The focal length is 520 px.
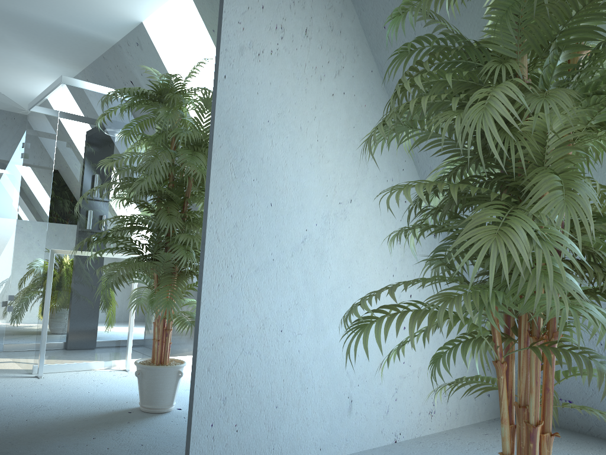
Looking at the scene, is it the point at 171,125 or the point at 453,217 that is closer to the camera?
the point at 453,217

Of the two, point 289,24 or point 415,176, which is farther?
point 415,176

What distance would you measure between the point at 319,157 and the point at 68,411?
137 cm

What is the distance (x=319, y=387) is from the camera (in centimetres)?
229

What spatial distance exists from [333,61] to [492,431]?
215 centimetres

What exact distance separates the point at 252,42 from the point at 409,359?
1696mm

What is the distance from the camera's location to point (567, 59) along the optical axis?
4.41ft

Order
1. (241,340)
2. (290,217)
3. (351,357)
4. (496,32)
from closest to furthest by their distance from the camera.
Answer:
(496,32), (241,340), (290,217), (351,357)

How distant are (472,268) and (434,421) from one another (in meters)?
0.84

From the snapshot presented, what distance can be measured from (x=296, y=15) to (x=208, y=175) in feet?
2.73

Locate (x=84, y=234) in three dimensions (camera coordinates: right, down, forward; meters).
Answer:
(-0.70, 0.02, 1.69)

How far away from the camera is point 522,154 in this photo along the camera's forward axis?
117 cm

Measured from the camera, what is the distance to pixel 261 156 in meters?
2.12

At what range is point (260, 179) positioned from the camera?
2.11m

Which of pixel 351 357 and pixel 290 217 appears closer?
pixel 290 217

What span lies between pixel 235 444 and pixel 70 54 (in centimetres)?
150

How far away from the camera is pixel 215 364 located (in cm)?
196

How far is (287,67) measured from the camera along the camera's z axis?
222cm

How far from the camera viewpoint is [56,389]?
1.62 meters

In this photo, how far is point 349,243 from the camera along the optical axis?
2425mm

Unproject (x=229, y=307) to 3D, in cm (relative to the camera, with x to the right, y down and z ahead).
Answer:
(-28, 31, 200)

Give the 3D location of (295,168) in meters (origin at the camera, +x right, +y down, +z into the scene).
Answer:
(-0.03, -0.25, 2.23)

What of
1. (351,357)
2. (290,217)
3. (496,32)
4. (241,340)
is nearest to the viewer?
(496,32)
